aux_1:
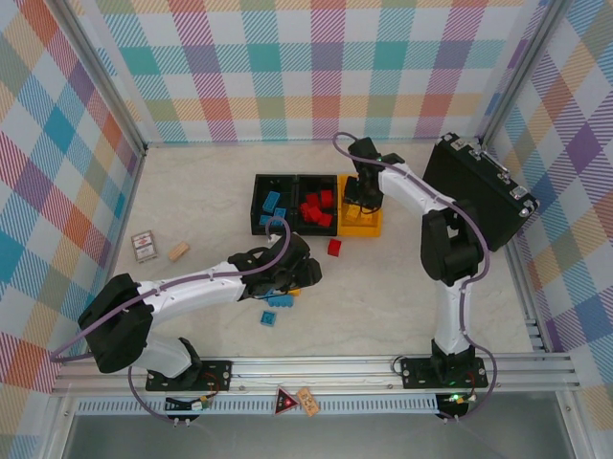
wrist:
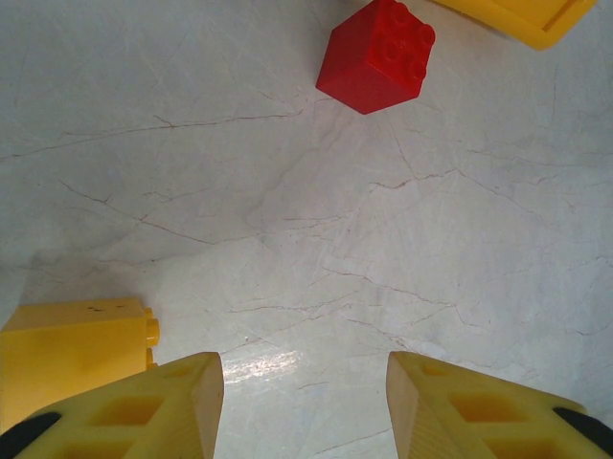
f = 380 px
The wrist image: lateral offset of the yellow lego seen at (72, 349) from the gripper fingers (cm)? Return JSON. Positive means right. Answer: {"right_cm": -6.9}
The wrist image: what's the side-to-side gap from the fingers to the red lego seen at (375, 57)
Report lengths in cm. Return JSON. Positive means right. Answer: {"right_cm": 3.0}
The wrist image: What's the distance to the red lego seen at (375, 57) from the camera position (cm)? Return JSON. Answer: {"estimate_cm": 15.1}
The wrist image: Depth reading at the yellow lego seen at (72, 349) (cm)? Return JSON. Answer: {"estimate_cm": 11.1}
